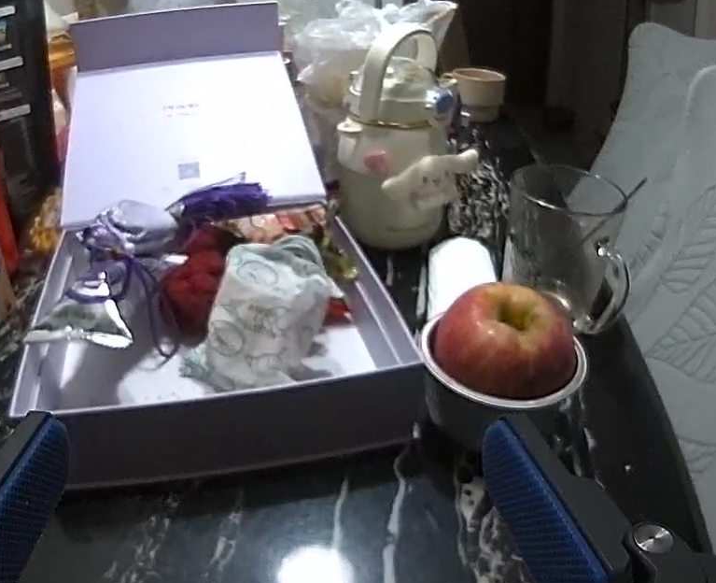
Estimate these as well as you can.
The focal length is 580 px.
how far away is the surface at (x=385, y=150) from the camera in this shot From where the picture was taken, the surface at (x=385, y=150) is about 457 millimetres away.
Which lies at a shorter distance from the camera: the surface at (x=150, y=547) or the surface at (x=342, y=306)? Checking the surface at (x=150, y=547) against the surface at (x=342, y=306), the one with less depth is the surface at (x=150, y=547).
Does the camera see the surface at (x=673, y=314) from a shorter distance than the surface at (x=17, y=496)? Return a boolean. false
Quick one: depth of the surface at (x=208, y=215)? The camera sees the surface at (x=208, y=215) at a depth of 432 millimetres.
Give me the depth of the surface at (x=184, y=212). The z-distance from the camera to the surface at (x=184, y=212) is 433 millimetres.
